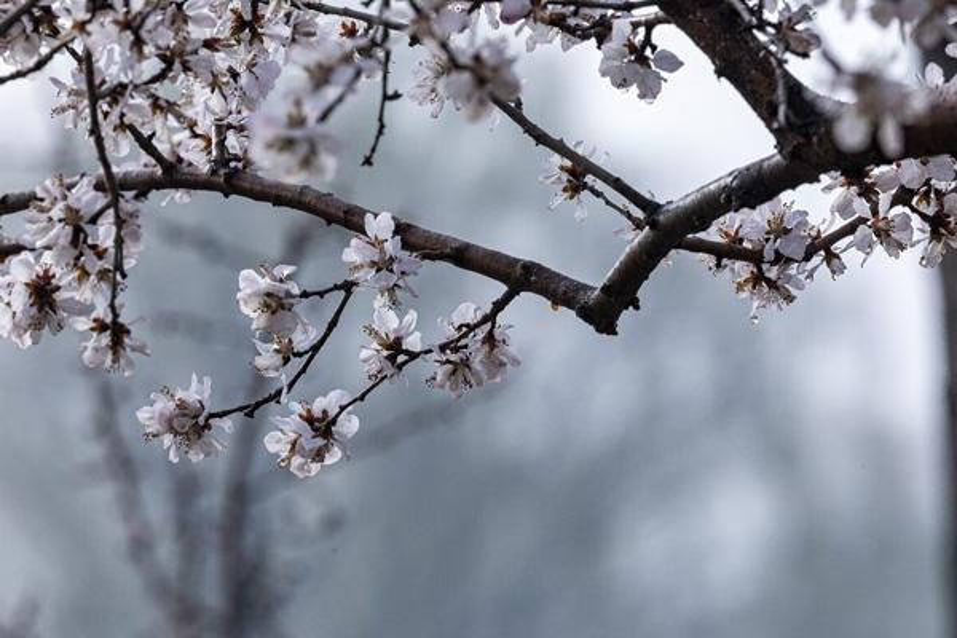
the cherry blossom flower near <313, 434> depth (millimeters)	877
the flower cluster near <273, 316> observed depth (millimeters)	839
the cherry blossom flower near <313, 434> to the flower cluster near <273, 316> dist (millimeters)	63
